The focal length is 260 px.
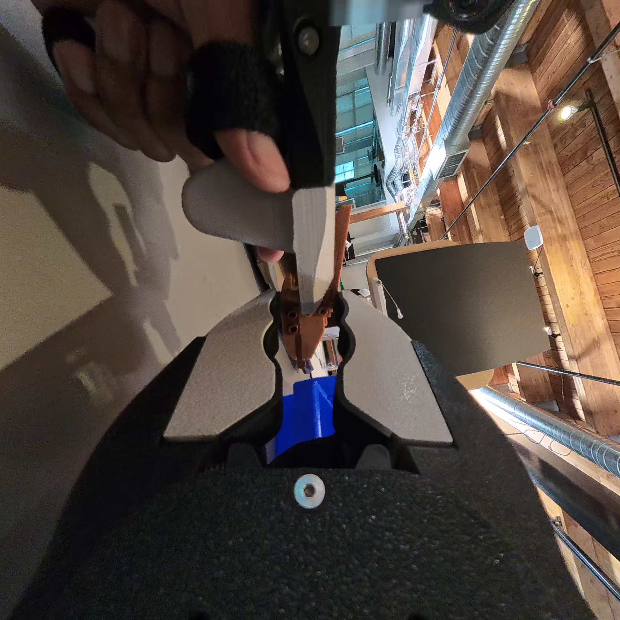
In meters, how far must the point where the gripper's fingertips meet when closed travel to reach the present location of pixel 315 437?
0.163

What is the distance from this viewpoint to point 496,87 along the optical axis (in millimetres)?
3169

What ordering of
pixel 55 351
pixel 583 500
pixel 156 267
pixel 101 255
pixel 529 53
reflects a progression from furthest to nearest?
1. pixel 529 53
2. pixel 583 500
3. pixel 156 267
4. pixel 101 255
5. pixel 55 351

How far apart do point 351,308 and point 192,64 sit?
0.101 m

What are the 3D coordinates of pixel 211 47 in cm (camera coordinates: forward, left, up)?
(7.8, 3.0, 7.9)

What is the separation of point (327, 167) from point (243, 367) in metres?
0.072

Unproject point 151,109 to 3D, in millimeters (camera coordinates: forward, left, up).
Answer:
(105, 64, 81)

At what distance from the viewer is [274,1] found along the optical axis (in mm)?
78

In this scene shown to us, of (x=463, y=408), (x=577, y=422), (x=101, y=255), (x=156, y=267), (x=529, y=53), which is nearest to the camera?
(x=463, y=408)

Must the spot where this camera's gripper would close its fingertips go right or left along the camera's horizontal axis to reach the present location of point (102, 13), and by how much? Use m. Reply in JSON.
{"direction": "left", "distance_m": 0.072}

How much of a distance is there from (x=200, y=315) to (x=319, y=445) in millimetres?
120

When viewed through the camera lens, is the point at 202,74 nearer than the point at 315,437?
Yes

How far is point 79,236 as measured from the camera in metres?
0.115

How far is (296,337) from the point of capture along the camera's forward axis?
0.137 metres

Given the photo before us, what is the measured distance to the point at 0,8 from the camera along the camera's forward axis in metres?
0.103

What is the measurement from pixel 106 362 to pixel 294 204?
10.7cm

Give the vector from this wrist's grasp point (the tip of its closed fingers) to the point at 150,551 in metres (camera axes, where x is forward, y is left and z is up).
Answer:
(-0.102, 0.025, -0.047)

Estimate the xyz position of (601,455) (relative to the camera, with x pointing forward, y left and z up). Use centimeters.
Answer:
(221.0, -247.4, -123.3)

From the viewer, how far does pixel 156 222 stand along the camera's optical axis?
165 mm

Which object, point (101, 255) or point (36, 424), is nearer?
point (36, 424)

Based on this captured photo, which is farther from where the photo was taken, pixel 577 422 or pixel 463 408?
pixel 577 422

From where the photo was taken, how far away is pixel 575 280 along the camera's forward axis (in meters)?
2.852

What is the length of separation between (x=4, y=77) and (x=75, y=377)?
0.118m

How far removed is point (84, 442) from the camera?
0.101 metres

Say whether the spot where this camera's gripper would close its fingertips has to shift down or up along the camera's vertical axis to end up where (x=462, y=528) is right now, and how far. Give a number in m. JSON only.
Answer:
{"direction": "down", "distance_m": 0.047}

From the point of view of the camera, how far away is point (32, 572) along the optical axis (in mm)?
80

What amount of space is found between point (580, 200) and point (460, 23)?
4.040 m
